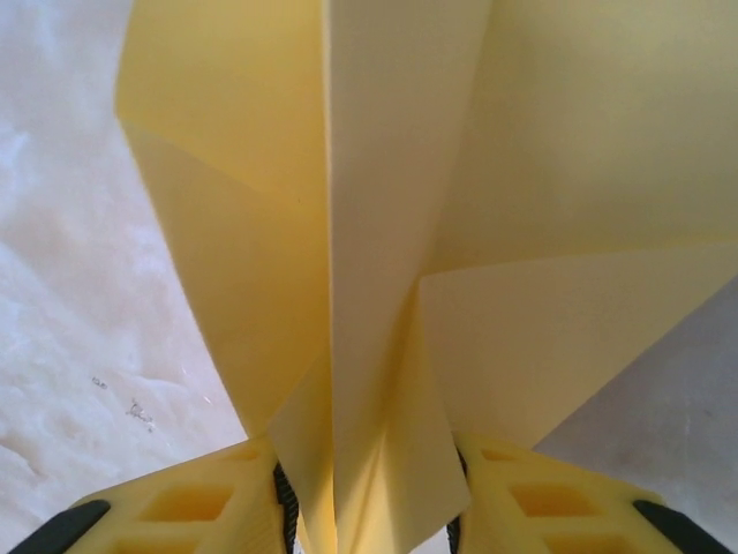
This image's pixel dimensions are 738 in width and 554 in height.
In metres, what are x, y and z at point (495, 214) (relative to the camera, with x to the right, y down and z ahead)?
(0.025, -0.013, 0.089)

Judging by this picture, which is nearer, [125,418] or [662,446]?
[662,446]

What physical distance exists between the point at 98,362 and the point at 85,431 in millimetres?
27

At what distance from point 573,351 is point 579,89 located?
4.9 cm

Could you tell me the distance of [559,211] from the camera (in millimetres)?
86

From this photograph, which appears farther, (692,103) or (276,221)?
(276,221)

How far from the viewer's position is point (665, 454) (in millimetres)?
92

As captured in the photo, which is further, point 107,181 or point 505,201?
point 107,181

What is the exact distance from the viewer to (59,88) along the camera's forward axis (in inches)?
4.35

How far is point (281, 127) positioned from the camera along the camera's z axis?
0.314 ft

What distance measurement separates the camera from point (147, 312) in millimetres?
121

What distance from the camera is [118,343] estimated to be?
0.128m

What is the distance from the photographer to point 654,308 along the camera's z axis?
0.275 feet

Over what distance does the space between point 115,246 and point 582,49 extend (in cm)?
11.6

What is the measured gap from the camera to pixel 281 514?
0.082 m

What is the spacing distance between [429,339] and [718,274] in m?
0.054

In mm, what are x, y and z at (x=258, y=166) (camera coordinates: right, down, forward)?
(-24, -25, 99)

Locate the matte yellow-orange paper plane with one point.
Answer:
(381, 231)
